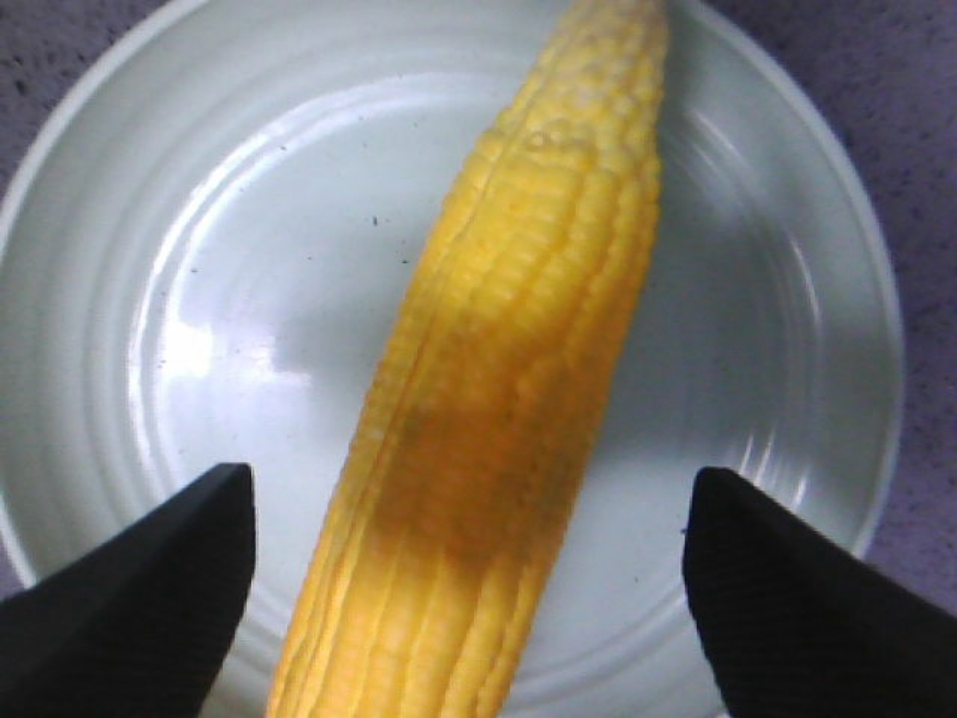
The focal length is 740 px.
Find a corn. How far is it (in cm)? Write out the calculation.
Position in the image: (443, 531)
Edge pixels: (392, 333), (605, 405)
Span in the image = sqrt((605 - 392)^2 + (405 - 333)^2) = 225 px
Physical span ≈ 4.3 cm
Depth = focal length * physical span / span in the image = 740 * 4.3 / 225 = 14.1 cm
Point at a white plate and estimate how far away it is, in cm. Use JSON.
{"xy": [220, 210], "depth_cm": 17.3}
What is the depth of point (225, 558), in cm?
10.4
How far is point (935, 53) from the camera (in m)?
0.18
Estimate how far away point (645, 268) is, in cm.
14.0
